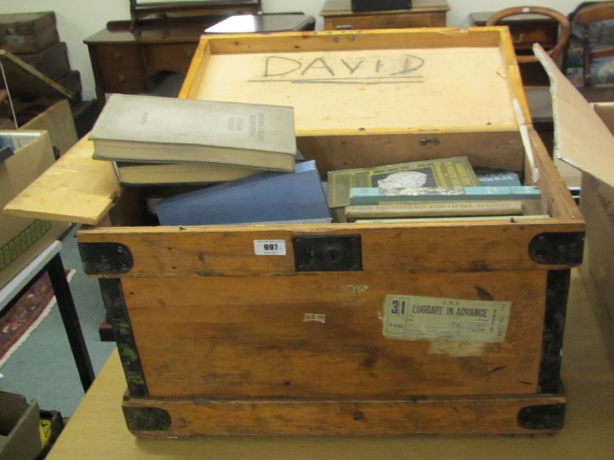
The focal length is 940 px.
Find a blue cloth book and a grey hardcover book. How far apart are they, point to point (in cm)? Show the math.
Blue cloth book: at (252, 200), depth ≈ 114.5 cm
Grey hardcover book: at (195, 132), depth ≈ 112.6 cm
Offset in the image plane ≈ 10.5 cm
Depth offset = 114.5 - 112.6 = 1.9 cm
Straight-line distance = √(offset in the image plane² + depth offset²) = √(10.5² + 1.9²) = 10.7 cm
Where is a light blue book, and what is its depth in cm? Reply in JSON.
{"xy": [440, 193], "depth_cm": 111.0}
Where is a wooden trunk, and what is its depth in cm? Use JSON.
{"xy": [327, 314], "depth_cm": 106.6}
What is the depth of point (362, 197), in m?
1.12
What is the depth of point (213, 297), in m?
1.06
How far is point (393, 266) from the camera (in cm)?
102.9
